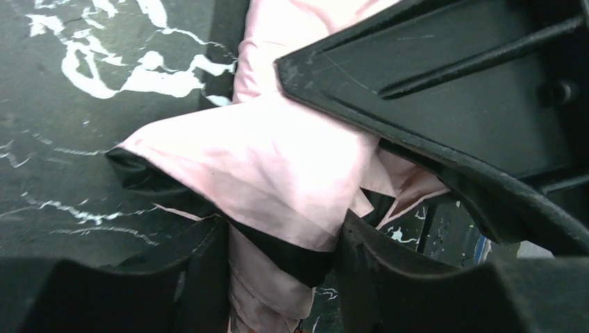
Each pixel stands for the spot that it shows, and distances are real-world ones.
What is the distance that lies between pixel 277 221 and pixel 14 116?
0.105m

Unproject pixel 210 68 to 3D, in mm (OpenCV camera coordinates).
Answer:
(-35, -45, 135)

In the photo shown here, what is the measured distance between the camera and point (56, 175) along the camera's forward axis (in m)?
0.118

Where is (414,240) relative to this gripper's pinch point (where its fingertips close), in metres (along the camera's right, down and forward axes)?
(0.090, 0.032, 0.061)

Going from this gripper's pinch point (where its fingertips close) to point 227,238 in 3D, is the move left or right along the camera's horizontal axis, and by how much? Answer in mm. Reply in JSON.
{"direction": "left", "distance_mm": 21}

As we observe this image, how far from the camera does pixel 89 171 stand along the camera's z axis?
4.83 inches

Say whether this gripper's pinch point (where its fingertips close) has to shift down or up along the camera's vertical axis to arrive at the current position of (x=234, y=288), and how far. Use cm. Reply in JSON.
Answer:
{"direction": "down", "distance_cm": 3.0}

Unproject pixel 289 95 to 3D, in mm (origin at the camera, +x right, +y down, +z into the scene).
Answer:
(0, -25, 101)

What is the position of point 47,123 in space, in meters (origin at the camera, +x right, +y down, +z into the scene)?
(-0.093, -0.018, 0.114)

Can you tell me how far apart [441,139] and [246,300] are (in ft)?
0.302

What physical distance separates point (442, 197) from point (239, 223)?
0.168 m

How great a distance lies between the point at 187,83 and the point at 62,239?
0.274ft

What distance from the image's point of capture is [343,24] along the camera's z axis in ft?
0.376

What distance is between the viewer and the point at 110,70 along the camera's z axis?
0.119 meters

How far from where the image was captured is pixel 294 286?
115 mm

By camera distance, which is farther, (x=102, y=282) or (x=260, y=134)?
(x=260, y=134)

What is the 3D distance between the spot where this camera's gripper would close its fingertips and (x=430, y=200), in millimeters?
119

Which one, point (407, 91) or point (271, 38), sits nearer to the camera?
point (407, 91)

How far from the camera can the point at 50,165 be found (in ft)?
0.383

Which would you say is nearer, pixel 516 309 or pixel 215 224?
pixel 516 309

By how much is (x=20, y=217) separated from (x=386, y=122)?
0.141 meters

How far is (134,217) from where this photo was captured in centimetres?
13.3

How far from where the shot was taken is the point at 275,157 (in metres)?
0.103

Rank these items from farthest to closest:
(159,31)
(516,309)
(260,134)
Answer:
(159,31) → (260,134) → (516,309)

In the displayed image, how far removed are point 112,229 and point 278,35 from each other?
0.108 m

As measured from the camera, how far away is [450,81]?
88mm

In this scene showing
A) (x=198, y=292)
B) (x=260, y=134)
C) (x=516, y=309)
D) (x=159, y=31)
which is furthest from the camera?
(x=159, y=31)
